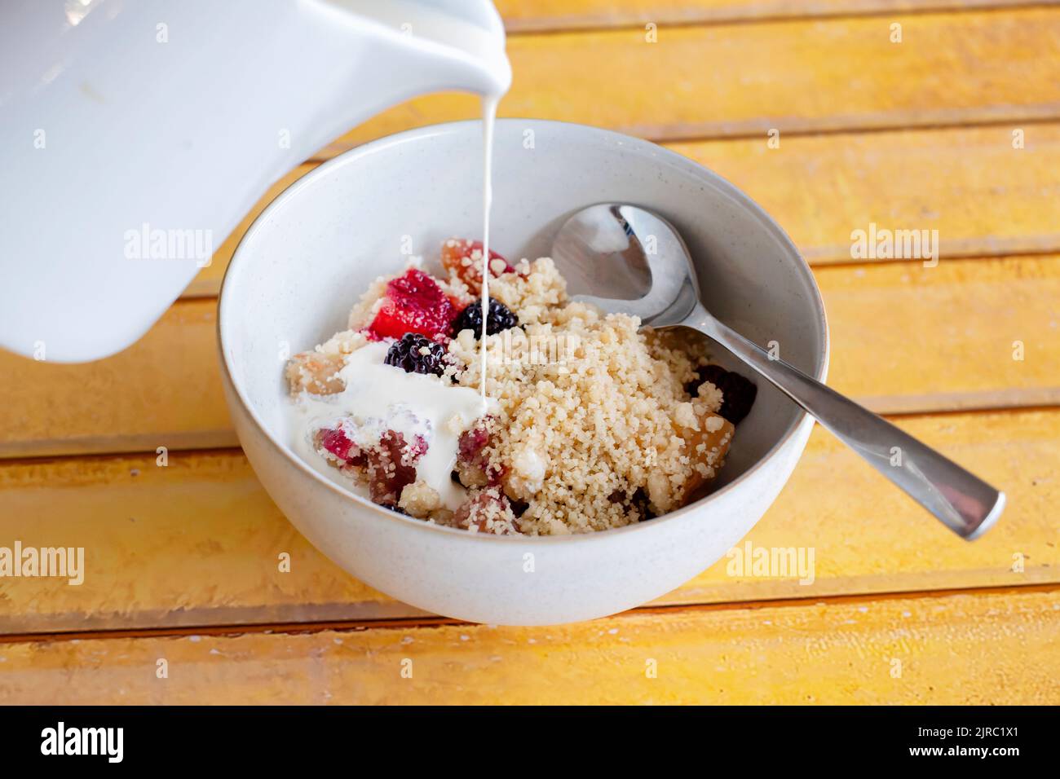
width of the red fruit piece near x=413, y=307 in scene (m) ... 0.023
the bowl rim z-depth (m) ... 0.432
